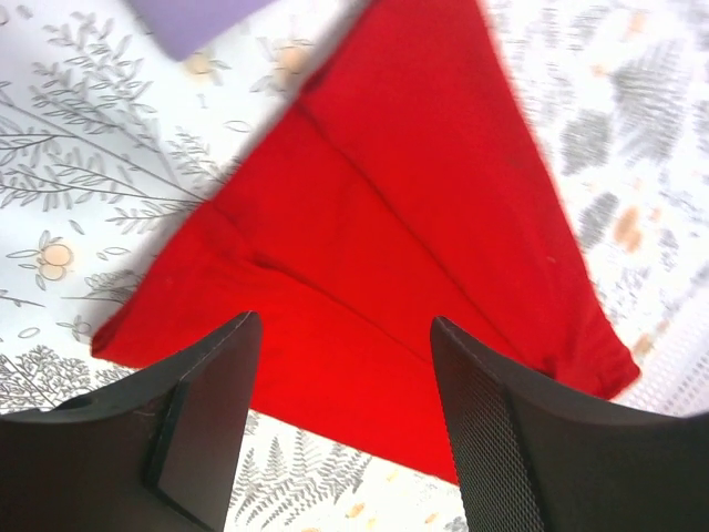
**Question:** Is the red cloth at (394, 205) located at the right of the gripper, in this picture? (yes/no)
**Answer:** yes

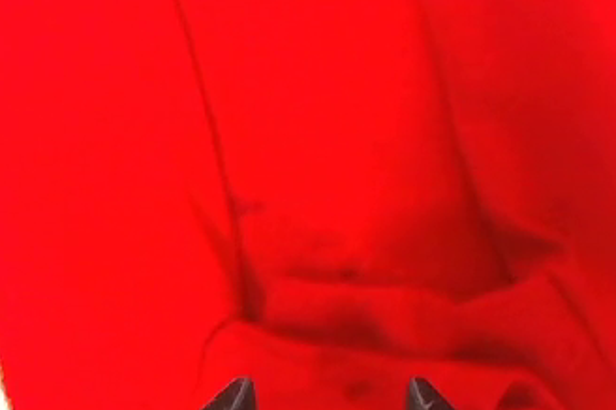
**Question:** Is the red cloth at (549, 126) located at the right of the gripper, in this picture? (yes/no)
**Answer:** yes

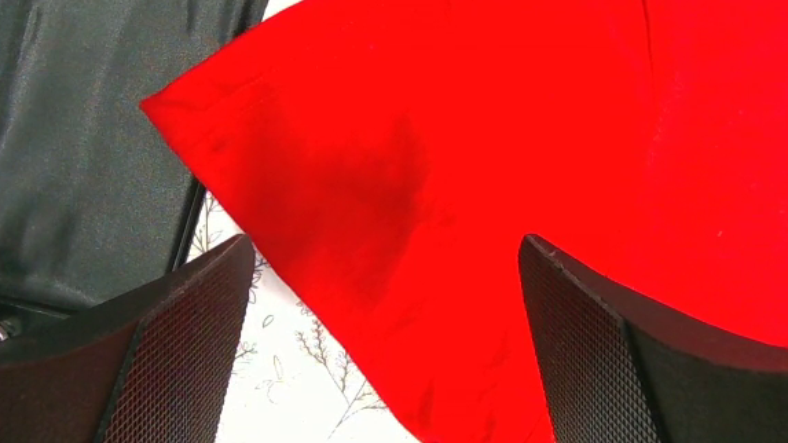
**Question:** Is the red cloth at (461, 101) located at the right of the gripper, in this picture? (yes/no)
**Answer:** yes

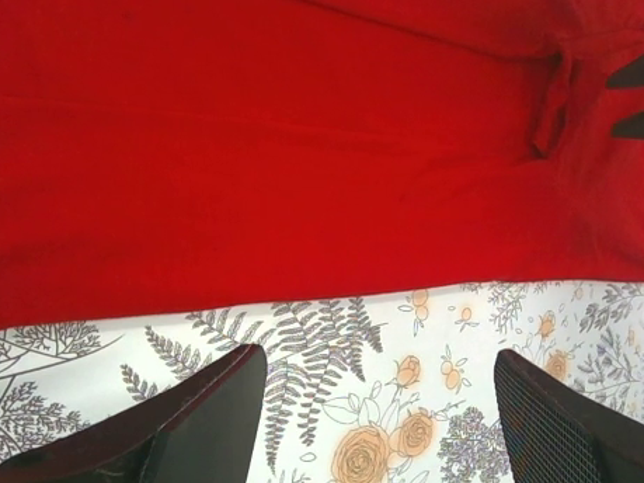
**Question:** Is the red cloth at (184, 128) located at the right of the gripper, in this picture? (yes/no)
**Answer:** no

